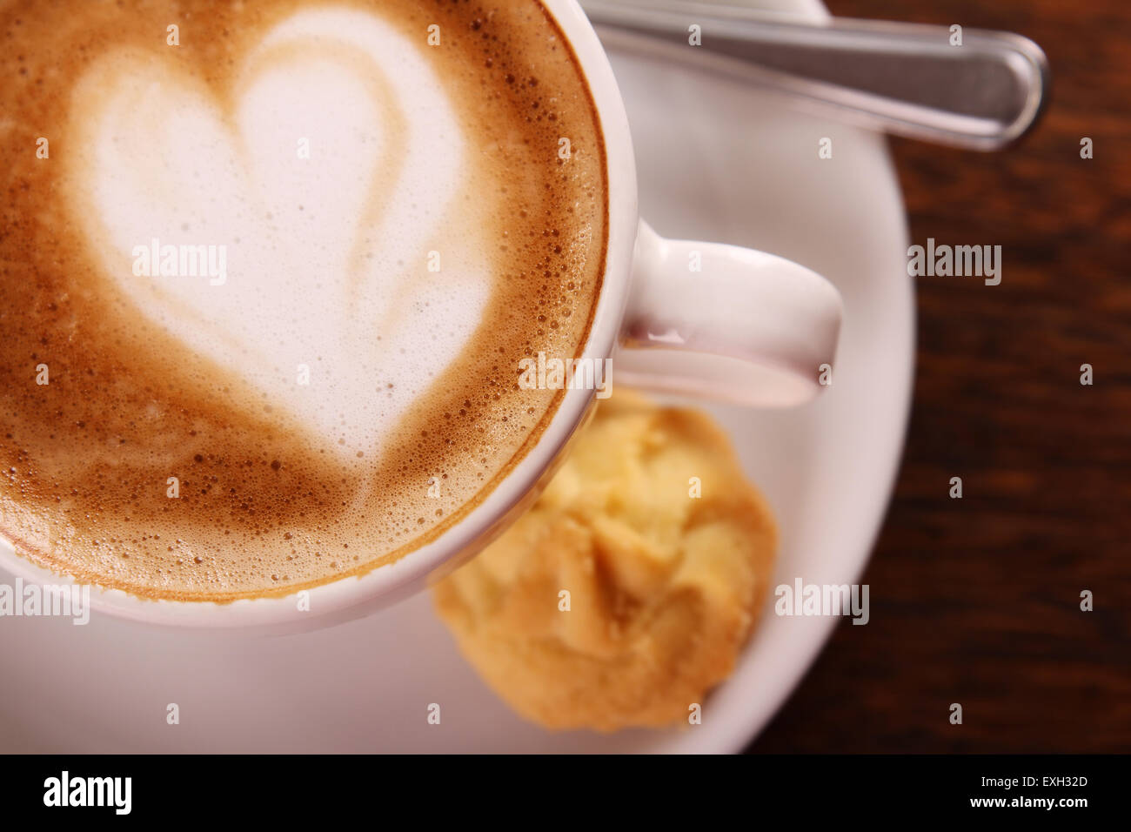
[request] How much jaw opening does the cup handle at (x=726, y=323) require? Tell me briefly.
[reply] 2.4 centimeters, roughly.
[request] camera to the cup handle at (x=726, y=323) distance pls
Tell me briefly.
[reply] About 17.3 centimeters from the camera.
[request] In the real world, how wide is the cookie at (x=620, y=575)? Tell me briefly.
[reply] About 4.9 centimeters.
